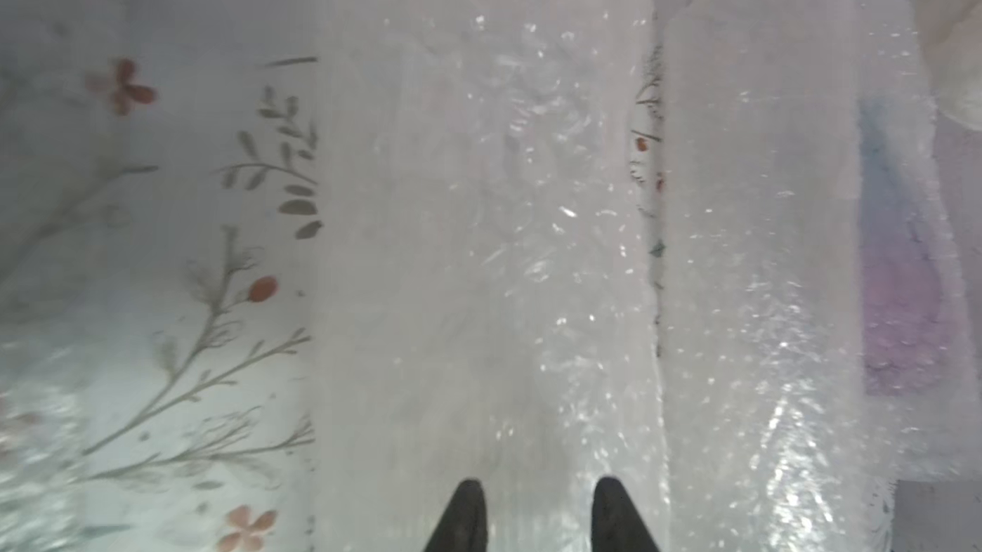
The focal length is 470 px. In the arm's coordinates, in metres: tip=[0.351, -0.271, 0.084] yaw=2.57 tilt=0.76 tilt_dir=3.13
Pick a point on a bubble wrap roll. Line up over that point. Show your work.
Bubble wrap roll: at (764, 413)
Going straight down, the gripper lands at: (401, 382)
Error right in the image ≈ 0.121 m
Error up in the image ≈ -0.023 m
Image right, in the arm's axes = (cos(yaw), sin(yaw)) = (cos(2.57), sin(2.57)) = (-0.841, 0.541)
Image up, in the arm's axes = (-sin(yaw), cos(yaw)) = (-0.541, -0.841)
Move = error right · image right + error up · image up = 0.121 · (-0.841, 0.541) + (-0.023) · (-0.541, -0.841) = (-0.089, 0.085) m
Target = tip + move = (0.351, -0.271) + (-0.089, 0.085) = (0.262, -0.186) m
Distance to move = √((-0.089)² + 0.085²) = 0.123 m
Lined up before moving (within 0.02 m)? 0.123 ≥ 0.02, so no
